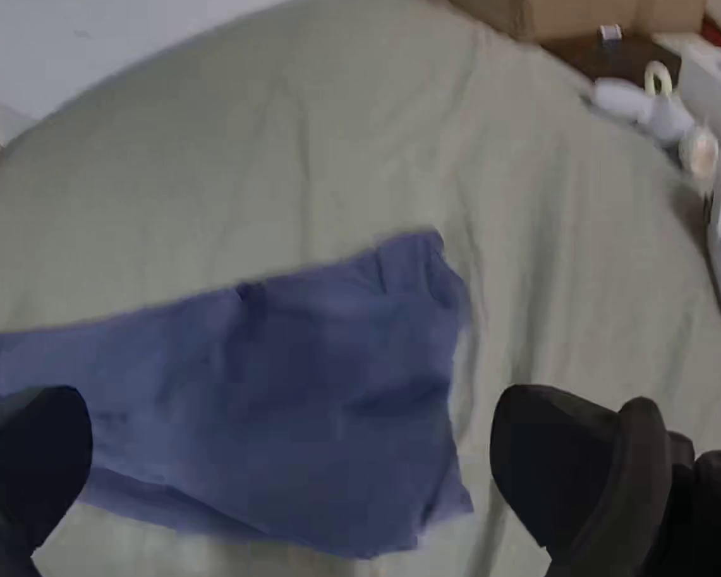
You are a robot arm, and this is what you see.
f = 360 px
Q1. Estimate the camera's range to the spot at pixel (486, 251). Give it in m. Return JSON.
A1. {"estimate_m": 0.269}

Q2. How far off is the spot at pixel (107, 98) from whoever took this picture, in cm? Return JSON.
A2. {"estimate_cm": 63.2}

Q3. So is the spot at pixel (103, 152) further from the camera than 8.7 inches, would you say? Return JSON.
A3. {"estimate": true}

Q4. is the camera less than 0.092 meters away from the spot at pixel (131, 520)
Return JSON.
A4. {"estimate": false}

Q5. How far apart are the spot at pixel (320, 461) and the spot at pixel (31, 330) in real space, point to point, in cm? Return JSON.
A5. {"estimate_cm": 36.4}

